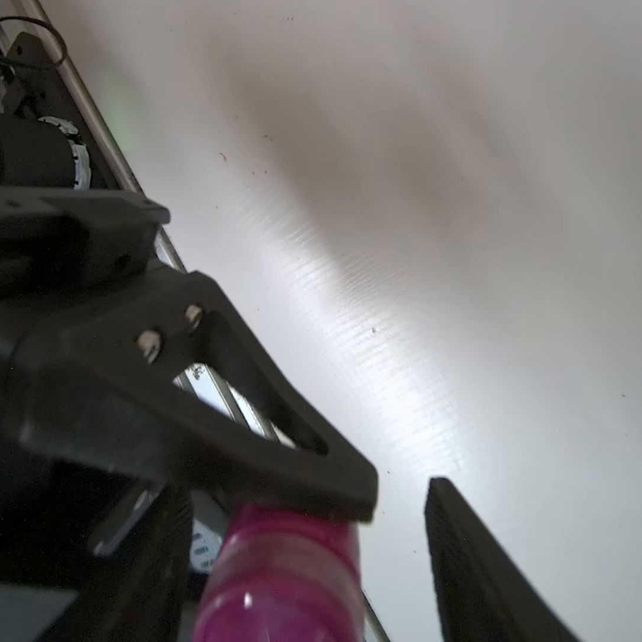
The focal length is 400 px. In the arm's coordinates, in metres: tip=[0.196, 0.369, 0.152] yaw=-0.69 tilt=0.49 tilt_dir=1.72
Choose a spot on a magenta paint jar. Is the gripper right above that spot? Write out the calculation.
Magenta paint jar: at (284, 586)
Going straight down, the gripper lands at: (303, 508)
Offset right in the picture ≈ 0.004 m
Offset up in the picture ≈ 0.001 m
Picture right, in the arm's axes = (cos(yaw), sin(yaw)) = (cos(-0.69), sin(-0.69)) = (0.771, -0.637)
Picture up, in the arm's axes = (-sin(yaw), cos(yaw)) = (0.637, 0.771)
Move = offset right × picture right + offset up × picture up = 0.004 × (0.771, -0.637) + 0.001 × (0.637, 0.771) = (0.004, -0.002) m
Goal = tip + move = (0.196, 0.369) + (0.004, -0.002) = (0.200, 0.367) m
Length of the move = √(0.004² + (-0.002)²) = 0.004 m
Lined up (within 0.02 m)? 0.004 < 0.02, so yes
